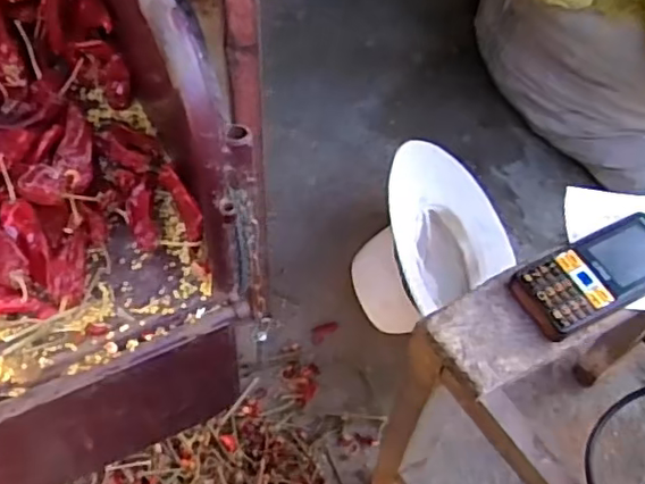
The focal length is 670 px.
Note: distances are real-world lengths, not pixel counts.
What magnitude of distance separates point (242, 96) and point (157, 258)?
0.178 metres

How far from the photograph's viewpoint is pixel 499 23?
111.5 centimetres

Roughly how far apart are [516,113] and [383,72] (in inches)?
10.37

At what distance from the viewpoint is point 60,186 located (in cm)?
53.8

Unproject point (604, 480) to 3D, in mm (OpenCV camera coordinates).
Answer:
(357, 304, 840)

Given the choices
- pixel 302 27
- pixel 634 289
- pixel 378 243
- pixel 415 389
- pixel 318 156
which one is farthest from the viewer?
pixel 302 27

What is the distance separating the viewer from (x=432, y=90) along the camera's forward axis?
1265mm

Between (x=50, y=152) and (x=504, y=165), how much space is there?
78.6 cm

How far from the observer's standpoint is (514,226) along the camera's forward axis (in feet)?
3.619

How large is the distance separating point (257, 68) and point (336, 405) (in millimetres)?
477

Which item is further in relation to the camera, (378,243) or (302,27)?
(302,27)

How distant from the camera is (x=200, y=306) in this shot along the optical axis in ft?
1.753

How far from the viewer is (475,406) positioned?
46.8 cm

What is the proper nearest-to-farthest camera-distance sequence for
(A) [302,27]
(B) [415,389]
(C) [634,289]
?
(C) [634,289]
(B) [415,389]
(A) [302,27]

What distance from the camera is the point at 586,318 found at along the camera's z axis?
46.6 cm

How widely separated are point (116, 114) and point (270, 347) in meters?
0.433

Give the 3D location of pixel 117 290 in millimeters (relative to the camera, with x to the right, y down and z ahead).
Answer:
(-164, 40, 533)

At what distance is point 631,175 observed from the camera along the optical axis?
105.7 cm

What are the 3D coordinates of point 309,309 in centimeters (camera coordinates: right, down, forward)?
(-2.0, 10.2, 98.1)

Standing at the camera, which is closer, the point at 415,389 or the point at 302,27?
the point at 415,389

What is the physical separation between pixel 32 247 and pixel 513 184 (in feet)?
2.660

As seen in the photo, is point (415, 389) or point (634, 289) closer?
point (634, 289)

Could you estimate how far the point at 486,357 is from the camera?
1.541 feet
